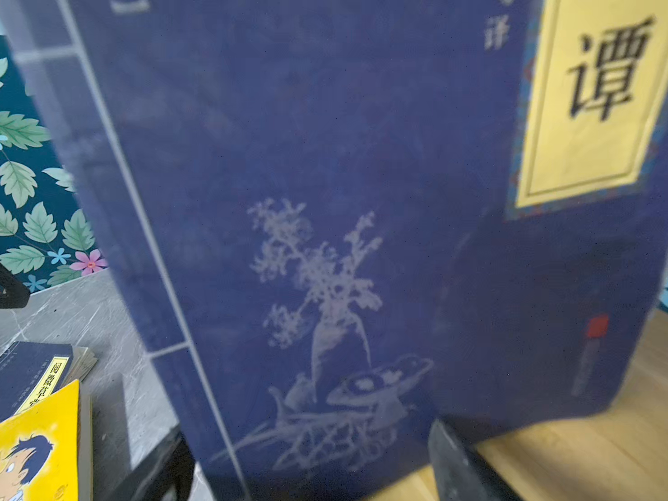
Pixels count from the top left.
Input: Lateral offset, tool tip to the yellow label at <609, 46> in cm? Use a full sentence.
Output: The horizontal offset in the image from the tool tip to the yellow label at <609, 46> is 6 cm right.
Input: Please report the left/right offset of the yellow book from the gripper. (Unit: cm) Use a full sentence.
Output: The left/right displacement of the yellow book relative to the tool tip is 27 cm left.
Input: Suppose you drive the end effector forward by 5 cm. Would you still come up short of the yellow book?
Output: Yes.
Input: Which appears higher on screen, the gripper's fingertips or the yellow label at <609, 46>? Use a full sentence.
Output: The yellow label at <609, 46> is higher in the frame.
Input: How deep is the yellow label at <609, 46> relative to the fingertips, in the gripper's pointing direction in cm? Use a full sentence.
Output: For the fingertips to be even with the yellow label at <609, 46>, the arm must advance 1 cm.
